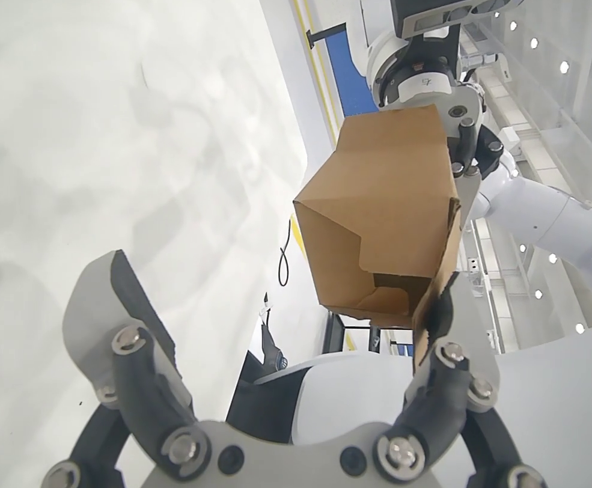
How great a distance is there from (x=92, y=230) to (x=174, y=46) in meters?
0.21

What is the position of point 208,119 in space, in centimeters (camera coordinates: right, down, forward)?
(-10.2, -14.4, 33.7)

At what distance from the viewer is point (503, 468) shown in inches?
2.38

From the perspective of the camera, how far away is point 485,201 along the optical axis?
18.39 inches

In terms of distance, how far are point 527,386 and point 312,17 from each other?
3.15 m

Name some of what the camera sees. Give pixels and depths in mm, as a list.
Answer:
- brown cardboard carton (384, 205): 132 mm

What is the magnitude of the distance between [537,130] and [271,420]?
6397 millimetres

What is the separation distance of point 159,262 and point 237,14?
1.246 ft

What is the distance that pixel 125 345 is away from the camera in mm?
74

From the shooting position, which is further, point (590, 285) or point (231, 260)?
point (590, 285)

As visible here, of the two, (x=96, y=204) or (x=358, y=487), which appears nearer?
(x=358, y=487)

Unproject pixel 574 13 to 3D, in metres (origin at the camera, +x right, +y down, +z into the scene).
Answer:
(3.867, -3.214, 3.670)

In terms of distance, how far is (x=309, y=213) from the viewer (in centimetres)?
14.8

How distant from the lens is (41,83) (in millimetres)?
176

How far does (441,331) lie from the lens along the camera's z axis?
0.09m

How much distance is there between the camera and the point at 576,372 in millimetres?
293

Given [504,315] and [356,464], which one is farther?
[504,315]

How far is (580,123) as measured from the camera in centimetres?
409.7
